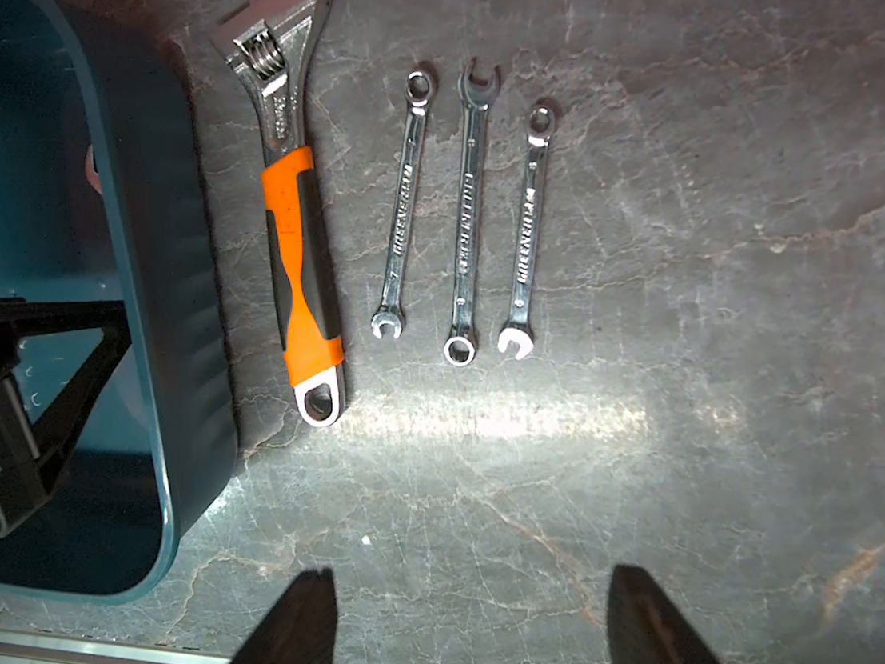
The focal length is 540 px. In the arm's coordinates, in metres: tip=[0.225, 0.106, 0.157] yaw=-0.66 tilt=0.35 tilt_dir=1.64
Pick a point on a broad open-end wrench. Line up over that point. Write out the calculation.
Broad open-end wrench: pixel (476, 90)
Where the gripper would land: (548, 348)
Gap right in the image ≈ -0.031 m
Gap up in the image ≈ 0.101 m
Image right, in the arm's axes = (cos(yaw), sin(yaw)) = (cos(-0.66), sin(-0.66)) = (0.790, -0.613)
Image up, in the arm's axes = (-sin(yaw), cos(yaw)) = (0.613, 0.790)
Move = gap right × image right + gap up × image up = -0.031 × (0.790, -0.613) + 0.101 × (0.613, 0.790) = (0.037, 0.099) m
Goal = tip + move = (0.225, 0.106) + (0.037, 0.099) = (0.262, 0.205) m
Length of the move = √(0.037² + 0.099²) = 0.106 m
Lined up already (within 0.02 m)? 0.106 ≥ 0.02, so no
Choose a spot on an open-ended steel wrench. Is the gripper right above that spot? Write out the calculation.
Open-ended steel wrench: pixel (545, 120)
Where the gripper would land: (548, 348)
Gap right in the image ≈ -0.004 m
Gap up in the image ≈ 0.090 m
Image right, in the arm's axes = (cos(yaw), sin(yaw)) = (cos(-0.66), sin(-0.66)) = (0.790, -0.613)
Image up, in the arm's axes = (-sin(yaw), cos(yaw)) = (0.613, 0.790)
Move = gap right × image right + gap up × image up = -0.004 × (0.790, -0.613) + 0.090 × (0.613, 0.790) = (0.052, 0.074) m
Goal = tip + move = (0.225, 0.106) + (0.052, 0.074) = (0.277, 0.180) m
Length of the move = √(0.052² + 0.074²) = 0.090 m
Lined up (within 0.02 m)? 0.090 ≥ 0.02, so no
